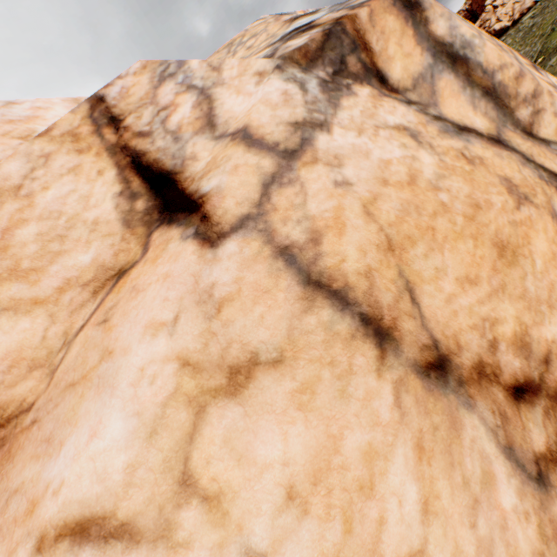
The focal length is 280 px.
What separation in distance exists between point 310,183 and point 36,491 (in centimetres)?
314

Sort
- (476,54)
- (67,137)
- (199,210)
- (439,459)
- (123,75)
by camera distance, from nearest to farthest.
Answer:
1. (439,459)
2. (199,210)
3. (67,137)
4. (123,75)
5. (476,54)

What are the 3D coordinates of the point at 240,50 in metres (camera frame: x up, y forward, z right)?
(4.89, 5.98, -0.81)

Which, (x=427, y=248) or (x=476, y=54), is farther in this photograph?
(x=476, y=54)

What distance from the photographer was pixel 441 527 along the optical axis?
5.99 feet

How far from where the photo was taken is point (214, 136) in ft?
11.3

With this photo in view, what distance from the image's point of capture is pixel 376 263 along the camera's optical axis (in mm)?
2564

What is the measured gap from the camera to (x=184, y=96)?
3.75m

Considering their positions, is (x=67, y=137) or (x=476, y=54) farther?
(x=476, y=54)

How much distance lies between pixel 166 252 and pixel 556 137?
6.39m

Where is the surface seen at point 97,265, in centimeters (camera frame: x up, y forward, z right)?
(13, 295, -192)

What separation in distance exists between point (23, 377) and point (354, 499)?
2975mm

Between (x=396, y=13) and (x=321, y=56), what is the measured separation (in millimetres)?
1620

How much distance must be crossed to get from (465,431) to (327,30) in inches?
206

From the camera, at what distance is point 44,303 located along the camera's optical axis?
2.80m

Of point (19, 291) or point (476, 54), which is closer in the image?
point (19, 291)

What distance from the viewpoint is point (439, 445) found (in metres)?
2.06

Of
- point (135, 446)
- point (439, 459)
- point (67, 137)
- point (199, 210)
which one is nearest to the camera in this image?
point (135, 446)

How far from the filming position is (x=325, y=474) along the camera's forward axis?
67.8 inches

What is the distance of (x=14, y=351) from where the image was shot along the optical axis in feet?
8.66

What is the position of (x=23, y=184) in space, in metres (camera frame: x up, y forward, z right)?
(1.09, 3.22, -2.94)

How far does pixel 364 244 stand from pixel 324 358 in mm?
1142

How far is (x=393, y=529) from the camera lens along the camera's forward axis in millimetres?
1715
